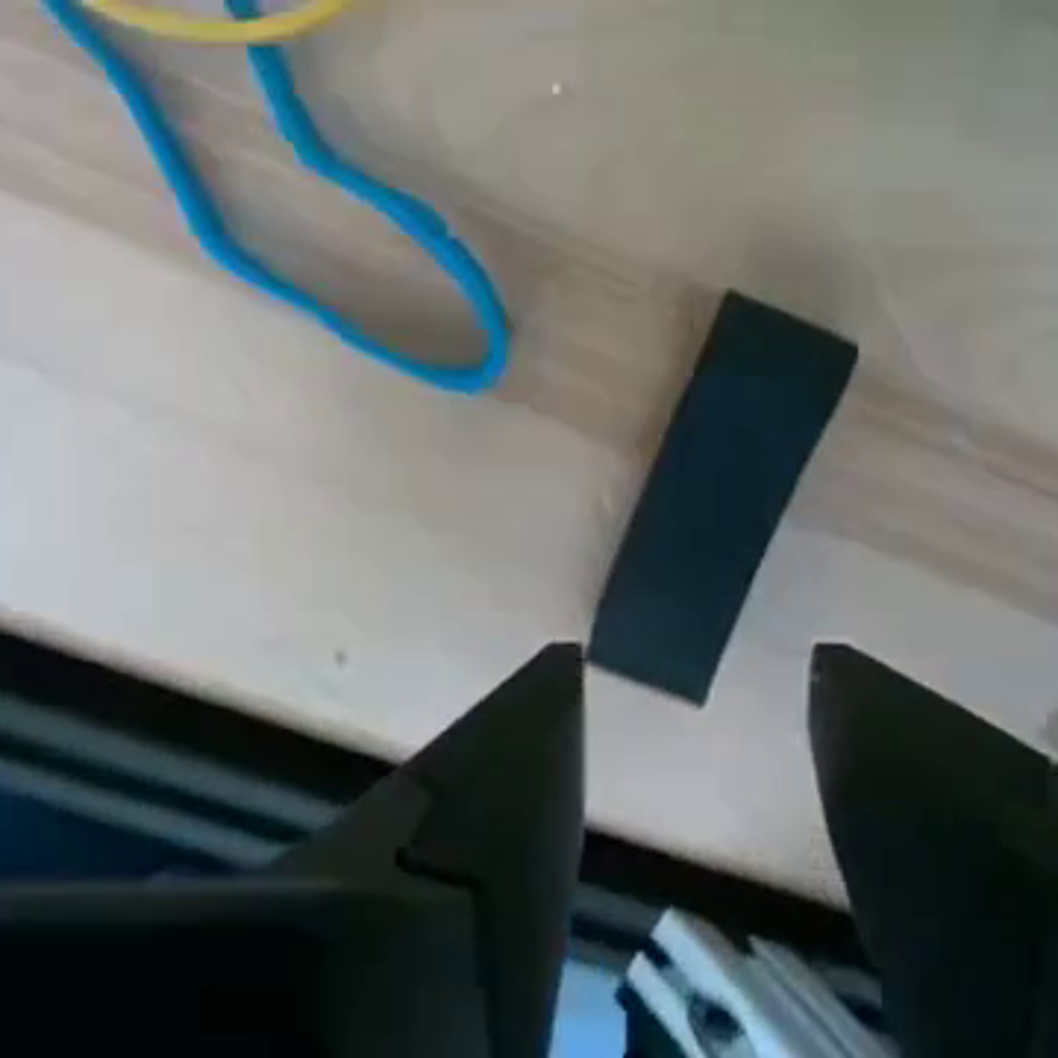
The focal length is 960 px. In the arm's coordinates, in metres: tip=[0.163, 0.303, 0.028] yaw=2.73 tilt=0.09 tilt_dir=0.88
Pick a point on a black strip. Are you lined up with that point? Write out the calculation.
Black strip: pixel (718, 492)
Going straight down, the gripper lands at: (697, 563)
Gap right in the picture ≈ 0.003 m
Gap up in the picture ≈ 0.011 m
Picture right, in the arm's axes = (cos(yaw), sin(yaw)) = (cos(2.73), sin(2.73)) = (-0.916, 0.400)
Picture up, in the arm's axes = (-sin(yaw), cos(yaw)) = (-0.400, -0.916)
Move = gap right × picture right + gap up × picture up = 0.003 × (-0.916, 0.400) + 0.011 × (-0.400, -0.916) = (-0.007, -0.009) m
New position = tip + move = (0.163, 0.303) + (-0.007, -0.009) = (0.156, 0.294) m
Length of the move = √((-0.007)² + (-0.009)²) = 0.011 m
Lined up (within 0.02 m)? 0.011 < 0.02, so yes
